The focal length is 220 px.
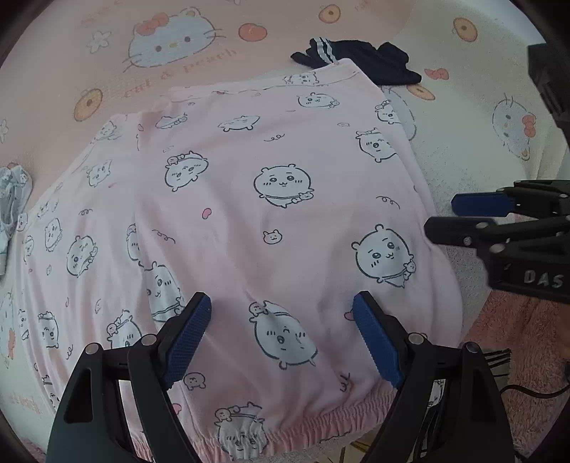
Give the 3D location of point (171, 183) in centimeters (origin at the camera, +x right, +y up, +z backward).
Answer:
(-9.1, 4.3, -16.2)

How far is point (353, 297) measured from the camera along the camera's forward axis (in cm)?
11.6

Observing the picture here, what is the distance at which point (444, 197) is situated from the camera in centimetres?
15.6

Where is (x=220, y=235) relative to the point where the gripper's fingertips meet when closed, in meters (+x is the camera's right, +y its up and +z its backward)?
(-0.040, 0.035, -0.009)

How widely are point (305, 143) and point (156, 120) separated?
180 mm

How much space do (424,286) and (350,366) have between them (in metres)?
0.070

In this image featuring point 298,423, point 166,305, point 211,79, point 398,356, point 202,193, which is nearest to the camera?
point 398,356

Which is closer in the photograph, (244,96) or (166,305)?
(166,305)

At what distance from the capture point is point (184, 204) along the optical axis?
0.152m

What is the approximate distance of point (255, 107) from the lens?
0.210 meters

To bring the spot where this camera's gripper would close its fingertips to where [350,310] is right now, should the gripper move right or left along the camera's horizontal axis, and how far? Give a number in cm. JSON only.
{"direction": "right", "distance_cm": 4.0}

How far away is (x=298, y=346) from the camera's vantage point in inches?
4.17

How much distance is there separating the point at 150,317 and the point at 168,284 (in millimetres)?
25

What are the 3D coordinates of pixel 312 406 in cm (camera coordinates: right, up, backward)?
(1.7, -9.2, -9.1)

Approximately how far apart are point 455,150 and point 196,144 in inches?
11.38

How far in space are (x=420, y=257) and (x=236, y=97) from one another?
0.830 ft

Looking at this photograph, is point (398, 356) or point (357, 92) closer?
point (398, 356)

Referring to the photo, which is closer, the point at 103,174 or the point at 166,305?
the point at 166,305

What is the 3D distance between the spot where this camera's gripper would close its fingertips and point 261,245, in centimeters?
3.2

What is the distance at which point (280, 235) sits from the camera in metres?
0.140

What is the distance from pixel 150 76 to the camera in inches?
10.35

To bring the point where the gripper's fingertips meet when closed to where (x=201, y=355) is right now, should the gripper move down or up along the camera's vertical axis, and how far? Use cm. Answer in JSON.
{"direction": "down", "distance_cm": 3.3}

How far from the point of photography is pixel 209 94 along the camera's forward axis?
0.230m

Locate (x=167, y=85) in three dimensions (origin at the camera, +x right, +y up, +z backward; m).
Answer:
(-0.190, 0.249, -0.264)

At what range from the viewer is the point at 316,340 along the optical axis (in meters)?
0.109

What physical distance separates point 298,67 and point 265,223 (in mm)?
291

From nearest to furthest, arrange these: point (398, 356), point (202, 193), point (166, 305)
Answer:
point (398, 356)
point (166, 305)
point (202, 193)
